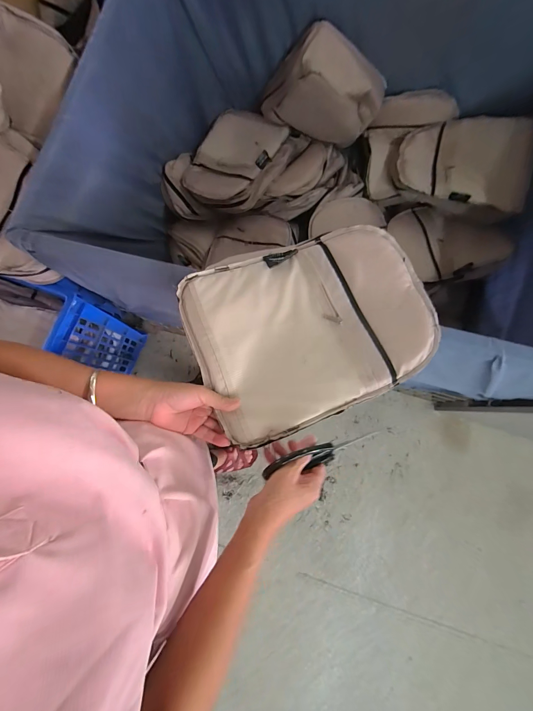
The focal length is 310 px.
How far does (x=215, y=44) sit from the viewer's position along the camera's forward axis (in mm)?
916

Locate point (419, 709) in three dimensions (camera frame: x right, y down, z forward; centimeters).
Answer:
(50.9, 117.4, 101.2)

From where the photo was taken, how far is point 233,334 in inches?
18.64

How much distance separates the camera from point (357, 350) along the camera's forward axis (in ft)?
1.550

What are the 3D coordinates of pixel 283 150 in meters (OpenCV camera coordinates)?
(0.057, -0.687, 1.025)

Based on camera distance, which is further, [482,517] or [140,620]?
[482,517]

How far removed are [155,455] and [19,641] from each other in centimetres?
22.6

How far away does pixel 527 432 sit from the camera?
1.130 metres

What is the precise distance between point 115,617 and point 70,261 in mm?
611

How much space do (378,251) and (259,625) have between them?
1.299m

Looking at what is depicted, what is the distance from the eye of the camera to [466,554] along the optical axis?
1111 millimetres

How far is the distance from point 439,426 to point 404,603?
0.642 metres

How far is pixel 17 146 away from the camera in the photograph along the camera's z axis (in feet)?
2.306

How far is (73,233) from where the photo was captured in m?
0.697

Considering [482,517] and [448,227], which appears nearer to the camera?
[448,227]

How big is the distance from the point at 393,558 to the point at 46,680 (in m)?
1.260

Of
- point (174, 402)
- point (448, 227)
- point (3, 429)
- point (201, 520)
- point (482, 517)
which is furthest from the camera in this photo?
point (482, 517)

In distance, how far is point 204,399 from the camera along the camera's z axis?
16.94 inches

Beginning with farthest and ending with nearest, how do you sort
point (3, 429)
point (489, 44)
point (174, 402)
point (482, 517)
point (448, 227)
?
point (482, 517) > point (448, 227) > point (489, 44) > point (174, 402) > point (3, 429)

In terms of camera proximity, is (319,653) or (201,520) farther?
(319,653)

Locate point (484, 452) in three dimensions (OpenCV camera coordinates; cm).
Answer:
(83.1, 37.1, 116.4)

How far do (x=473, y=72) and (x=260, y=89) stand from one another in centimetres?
61.9

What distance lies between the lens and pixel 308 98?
0.876 m
